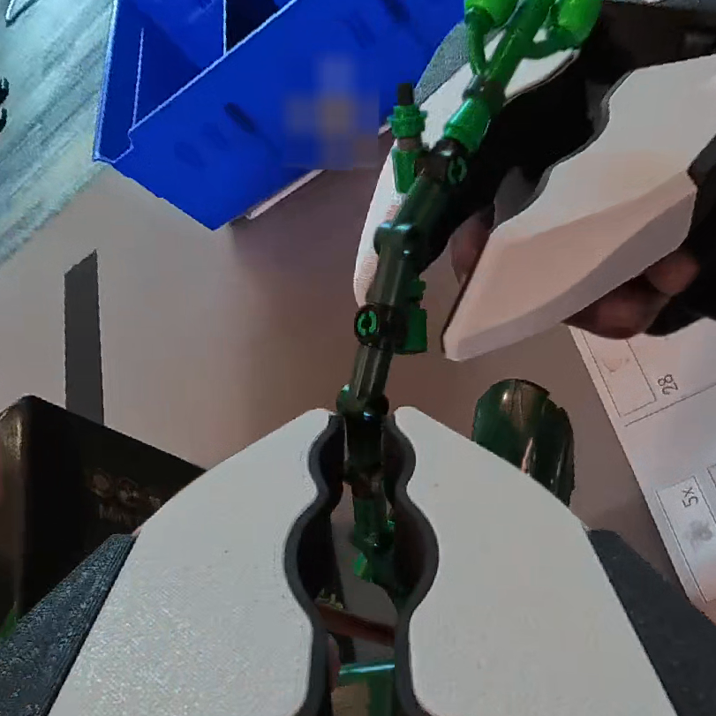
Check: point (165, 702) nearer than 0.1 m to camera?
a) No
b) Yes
b
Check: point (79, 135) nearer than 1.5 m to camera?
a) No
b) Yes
a
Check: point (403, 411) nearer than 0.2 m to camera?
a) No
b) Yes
b
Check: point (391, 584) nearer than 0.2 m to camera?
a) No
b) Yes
b
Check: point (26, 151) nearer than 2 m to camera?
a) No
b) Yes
a
